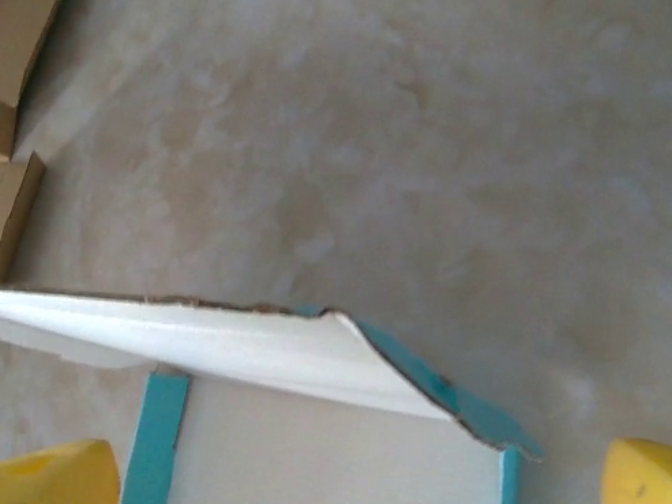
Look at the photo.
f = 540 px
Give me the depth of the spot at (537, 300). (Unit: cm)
roughly 24.3 centimeters
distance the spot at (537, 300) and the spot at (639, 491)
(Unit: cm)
roughly 17.0 centimeters
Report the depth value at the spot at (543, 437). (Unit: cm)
roughly 22.6 centimeters
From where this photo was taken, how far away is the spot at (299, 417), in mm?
roughly 284 millimeters
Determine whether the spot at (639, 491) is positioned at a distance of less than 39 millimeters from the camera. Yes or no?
no
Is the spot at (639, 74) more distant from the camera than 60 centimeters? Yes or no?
no
